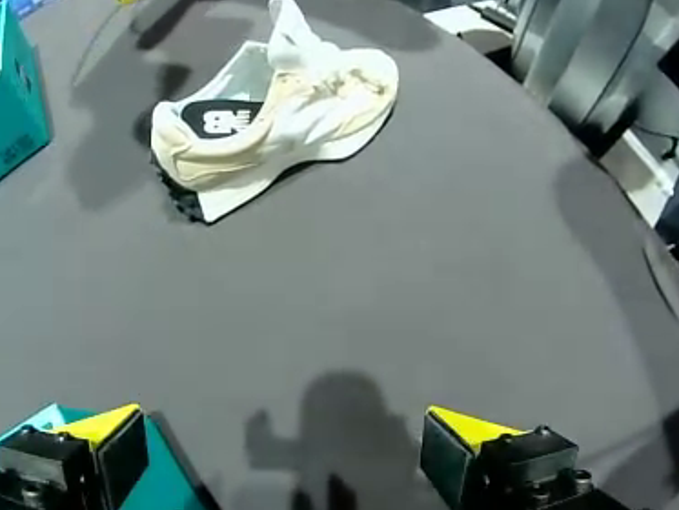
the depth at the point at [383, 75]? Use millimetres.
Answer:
Approximately 385 millimetres
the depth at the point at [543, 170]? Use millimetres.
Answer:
Approximately 423 millimetres
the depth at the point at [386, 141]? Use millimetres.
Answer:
Approximately 419 millimetres
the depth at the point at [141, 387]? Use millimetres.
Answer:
Approximately 288 millimetres
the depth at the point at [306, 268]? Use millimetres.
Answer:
Approximately 348 millimetres
